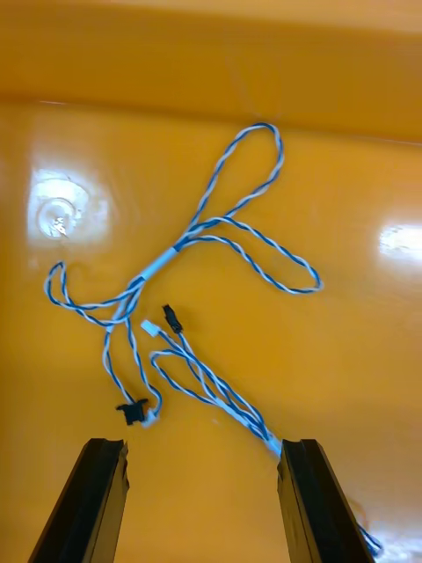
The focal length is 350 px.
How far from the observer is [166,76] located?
0.13m

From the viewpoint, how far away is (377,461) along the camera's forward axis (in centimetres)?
16.8

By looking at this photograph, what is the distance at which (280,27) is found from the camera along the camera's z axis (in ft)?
0.32

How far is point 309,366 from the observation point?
16.6 cm

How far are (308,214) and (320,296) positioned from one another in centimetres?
3.9

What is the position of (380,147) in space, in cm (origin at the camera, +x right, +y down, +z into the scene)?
(8.0, -6.1, 15.6)

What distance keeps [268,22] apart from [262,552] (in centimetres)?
22.5

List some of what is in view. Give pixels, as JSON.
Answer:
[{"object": "blue-white cable", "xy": [172, 319]}]

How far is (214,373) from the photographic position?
0.552 ft

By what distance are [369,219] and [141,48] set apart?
0.12m

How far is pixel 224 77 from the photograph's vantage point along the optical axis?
12.6 cm

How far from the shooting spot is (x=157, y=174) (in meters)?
0.16

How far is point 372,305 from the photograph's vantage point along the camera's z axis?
0.531 feet

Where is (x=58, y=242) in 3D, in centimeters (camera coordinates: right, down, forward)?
(-7.0, -1.9, 16.8)

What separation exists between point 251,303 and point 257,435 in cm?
6.4

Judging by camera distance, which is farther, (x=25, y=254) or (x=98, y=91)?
(x=25, y=254)

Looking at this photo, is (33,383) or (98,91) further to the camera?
(33,383)
